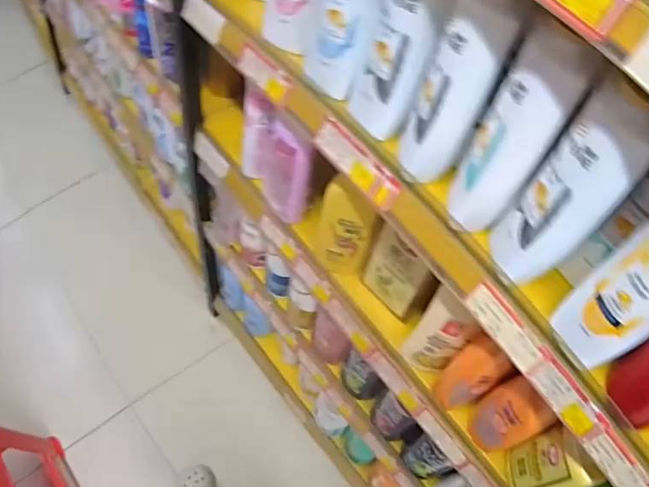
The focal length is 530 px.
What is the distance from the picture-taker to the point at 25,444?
1.03m

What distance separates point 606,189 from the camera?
12.42 inches

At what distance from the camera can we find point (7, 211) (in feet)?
5.40

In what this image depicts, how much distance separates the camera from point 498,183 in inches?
15.89

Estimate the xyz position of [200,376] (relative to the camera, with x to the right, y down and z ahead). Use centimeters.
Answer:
(-34.2, 35.6, 137.3)

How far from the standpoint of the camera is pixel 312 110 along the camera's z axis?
1.762 ft

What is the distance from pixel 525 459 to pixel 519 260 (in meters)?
0.30

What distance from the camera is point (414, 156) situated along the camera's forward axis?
0.46 meters

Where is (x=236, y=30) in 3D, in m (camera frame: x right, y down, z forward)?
(-0.105, -0.258, 0.588)

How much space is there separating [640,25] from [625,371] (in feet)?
0.95

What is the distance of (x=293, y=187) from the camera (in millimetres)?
698

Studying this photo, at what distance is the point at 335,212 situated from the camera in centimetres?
63.9

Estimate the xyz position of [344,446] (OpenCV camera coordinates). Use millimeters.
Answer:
(46, 477, 1174)

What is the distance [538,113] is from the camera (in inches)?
13.30
